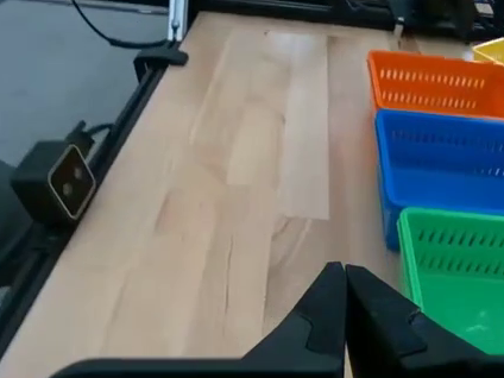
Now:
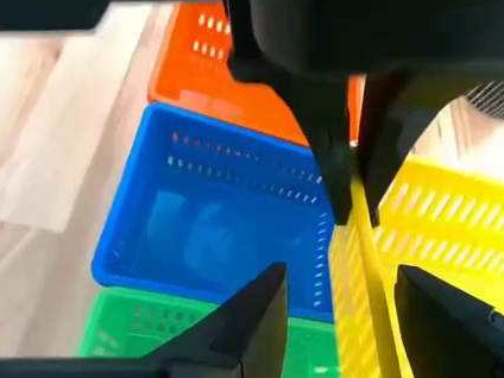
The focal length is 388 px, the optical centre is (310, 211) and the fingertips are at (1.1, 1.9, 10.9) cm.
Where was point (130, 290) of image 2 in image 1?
[419, 209]
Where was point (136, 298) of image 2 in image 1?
[426, 213]
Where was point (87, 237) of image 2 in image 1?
[345, 221]
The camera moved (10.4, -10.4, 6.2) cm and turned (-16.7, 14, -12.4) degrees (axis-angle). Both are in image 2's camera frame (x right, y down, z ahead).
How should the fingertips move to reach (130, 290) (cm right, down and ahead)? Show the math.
Match in image 1: (419, 209)
Lens distortion: small
With the camera's turn undone = (419, 209) rotated by (16.7, -14, 12.4) degrees = (334, 109)
Shift in x = 334 - 130 = 204 px
Pixels from centre = 334 - 310 = 24 px
Depth = (focal length * move right - pixels from centre * move ahead) / shift = (388 * 10.4 - 24 * 6.2) / 204 = (4035.2 - 148.8) / 204 = 3886.4 / 204 = 19.1 cm
Right of the camera = (x - centre x) * depth / focal length = (130 - 310) * 19.1 / 388 = -8.9 cm
Down from the camera = (y - centre y) * depth / focal length = (290 - 211) * 19.1 / 388 = 3.9 cm
From the fingertips = (right, down, depth) - fingertips = (-8.9, 3.9, 19.1) - (1.1, 1.9, 10.9) = (-10.0, 2.0, 8.2) cm
Between the fingers? no
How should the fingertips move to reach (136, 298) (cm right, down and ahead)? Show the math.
Match in image 1: (426, 213)
Lens distortion: small
With the camera's turn undone = (426, 213) rotated by (16.7, -14, 12.4) degrees = (339, 114)
Shift in x = 339 - 136 = 203 px
Pixels from centre = 339 - 310 = 29 px
Depth = (focal length * move right - pixels from centre * move ahead) / shift = (388 * 10.4 - 29 * 6.2) / 203 = (4035.2 - 179.8) / 203 = 3855.4 / 203 = 19.0 cm
Right of the camera = (x - centre x) * depth / focal length = (136 - 310) * 19.0 / 388 = -8.5 cm
Down from the camera = (y - centre y) * depth / focal length = (298 - 211) * 19.0 / 388 = 4.3 cm
From the fingertips = (right, down, depth) - fingertips = (-8.5, 4.3, 19.0) - (1.1, 1.9, 10.9) = (-9.6, 2.4, 8.1) cm
Between the fingers? no
